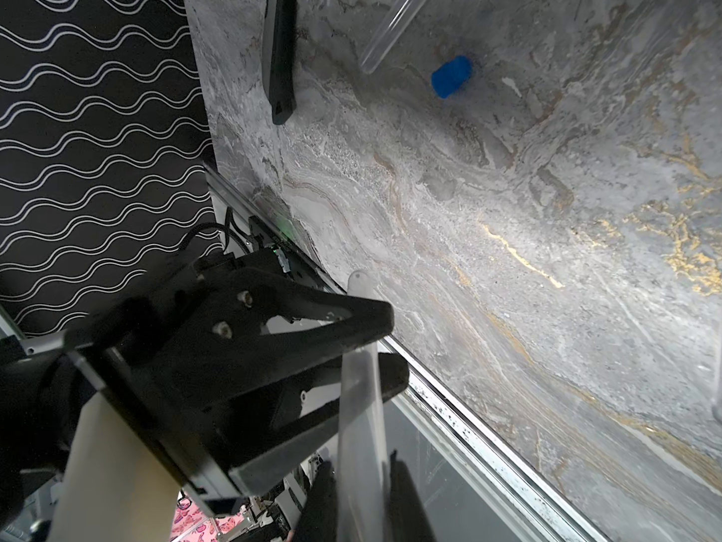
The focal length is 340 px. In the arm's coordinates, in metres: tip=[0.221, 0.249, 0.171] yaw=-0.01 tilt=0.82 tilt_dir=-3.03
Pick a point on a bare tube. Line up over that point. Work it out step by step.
Bare tube: at (372, 57)
Where the gripper would land: (587, 277)
Gap right in the image ≈ -0.179 m
Gap up in the image ≈ 0.101 m
Image right, in the arm's axes = (cos(yaw), sin(yaw)) = (cos(-0.01), sin(-0.01)) = (1.000, -0.010)
Image up, in the arm's axes = (-sin(yaw), cos(yaw)) = (0.010, 1.000)
Move = gap right * image right + gap up * image up = -0.179 * (1.000, -0.010) + 0.101 * (0.010, 1.000) = (-0.178, 0.103) m
Target = tip + move = (0.221, 0.249) + (-0.178, 0.103) = (0.043, 0.352) m
Length of the move = sqrt((-0.178)^2 + 0.103^2) = 0.206 m
Lined up to begin with (within 0.02 m)? 0.206 >= 0.02, so no
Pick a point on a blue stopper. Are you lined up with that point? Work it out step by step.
Blue stopper: at (448, 78)
Where the gripper would land: (587, 277)
Gap right in the image ≈ -0.101 m
Gap up in the image ≈ 0.090 m
Image right, in the arm's axes = (cos(yaw), sin(yaw)) = (cos(-0.01), sin(-0.01)) = (1.000, -0.010)
Image up, in the arm's axes = (-sin(yaw), cos(yaw)) = (0.010, 1.000)
Move = gap right * image right + gap up * image up = -0.101 * (1.000, -0.010) + 0.090 * (0.010, 1.000) = (-0.100, 0.091) m
Target = tip + move = (0.221, 0.249) + (-0.100, 0.091) = (0.121, 0.340) m
Length of the move = sqrt((-0.100)^2 + 0.091^2) = 0.135 m
Lined up (within 0.02 m)? 0.135 >= 0.02, so no
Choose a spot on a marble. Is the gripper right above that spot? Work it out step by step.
Marble: at (524, 202)
Where the gripper would land: (587, 277)
Gap right in the image ≈ -0.044 m
Gap up in the image ≈ 0.031 m
Image right, in the arm's axes = (cos(yaw), sin(yaw)) = (cos(-0.01), sin(-0.01)) = (1.000, -0.010)
Image up, in the arm's axes = (-sin(yaw), cos(yaw)) = (0.010, 1.000)
Move = gap right * image right + gap up * image up = -0.044 * (1.000, -0.010) + 0.031 * (0.010, 1.000) = (-0.044, 0.031) m
Target = tip + move = (0.221, 0.249) + (-0.044, 0.031) = (0.177, 0.280) m
Length of the move = sqrt((-0.044)^2 + 0.031^2) = 0.054 m
Lined up (within 0.02 m)? 0.054 >= 0.02, so no
